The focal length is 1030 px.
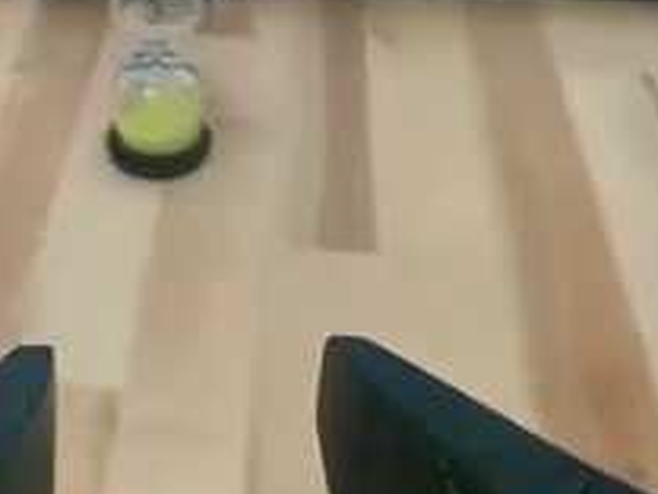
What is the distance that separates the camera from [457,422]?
0.089 meters

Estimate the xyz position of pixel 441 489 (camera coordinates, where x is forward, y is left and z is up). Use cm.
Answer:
(8.1, -0.8, -1.8)

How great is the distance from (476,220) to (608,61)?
0.147 metres

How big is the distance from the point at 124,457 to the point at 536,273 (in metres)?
0.174

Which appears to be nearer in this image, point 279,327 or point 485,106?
point 279,327

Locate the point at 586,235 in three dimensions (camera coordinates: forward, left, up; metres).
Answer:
(0.432, -0.097, 0.005)

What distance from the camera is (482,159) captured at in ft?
1.516

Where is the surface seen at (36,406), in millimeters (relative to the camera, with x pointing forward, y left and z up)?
(85, 25, -14)

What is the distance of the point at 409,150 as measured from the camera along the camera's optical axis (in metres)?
0.464

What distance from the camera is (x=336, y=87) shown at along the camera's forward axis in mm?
496

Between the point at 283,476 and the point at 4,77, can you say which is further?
the point at 4,77

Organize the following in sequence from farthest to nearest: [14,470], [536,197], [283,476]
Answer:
[536,197] > [283,476] > [14,470]

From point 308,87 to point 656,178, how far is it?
15.4 cm

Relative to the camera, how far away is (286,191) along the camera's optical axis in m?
0.435

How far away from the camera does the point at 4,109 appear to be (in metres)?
0.461

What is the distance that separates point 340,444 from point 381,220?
12.90 inches

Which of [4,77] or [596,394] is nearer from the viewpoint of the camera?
[596,394]

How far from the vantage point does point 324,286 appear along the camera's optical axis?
394mm

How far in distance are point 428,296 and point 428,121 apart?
0.114 metres

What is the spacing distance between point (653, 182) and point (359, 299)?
0.147 meters

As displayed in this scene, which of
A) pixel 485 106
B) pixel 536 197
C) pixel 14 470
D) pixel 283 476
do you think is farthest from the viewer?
pixel 485 106

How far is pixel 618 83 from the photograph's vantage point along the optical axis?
1.695 feet

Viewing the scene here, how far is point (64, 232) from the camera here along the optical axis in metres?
0.401
